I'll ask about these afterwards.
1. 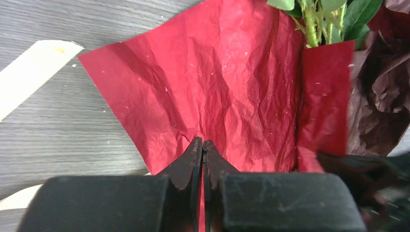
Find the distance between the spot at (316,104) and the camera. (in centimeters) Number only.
25.2
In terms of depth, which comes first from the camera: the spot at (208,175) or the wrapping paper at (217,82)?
spot at (208,175)
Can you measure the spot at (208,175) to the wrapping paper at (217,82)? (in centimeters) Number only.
15.9
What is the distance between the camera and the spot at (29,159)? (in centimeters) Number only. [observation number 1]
17.6
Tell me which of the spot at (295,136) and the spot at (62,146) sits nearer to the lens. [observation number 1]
spot at (62,146)
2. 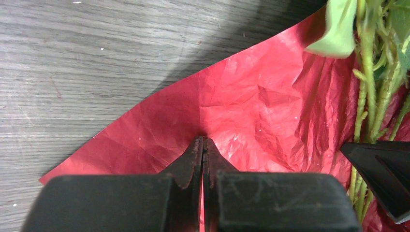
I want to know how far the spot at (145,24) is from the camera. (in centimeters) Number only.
11.0
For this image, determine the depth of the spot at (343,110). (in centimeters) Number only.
19.0
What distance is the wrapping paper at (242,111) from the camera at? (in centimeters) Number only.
15.0
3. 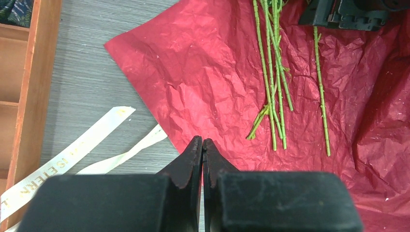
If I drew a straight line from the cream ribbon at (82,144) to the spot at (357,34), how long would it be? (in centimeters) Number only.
45.9
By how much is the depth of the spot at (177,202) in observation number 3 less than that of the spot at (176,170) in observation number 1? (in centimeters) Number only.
3.8
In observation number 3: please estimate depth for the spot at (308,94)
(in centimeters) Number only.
36.4
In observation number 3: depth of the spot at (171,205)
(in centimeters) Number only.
4.3
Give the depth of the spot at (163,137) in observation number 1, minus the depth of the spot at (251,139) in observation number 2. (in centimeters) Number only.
5.0
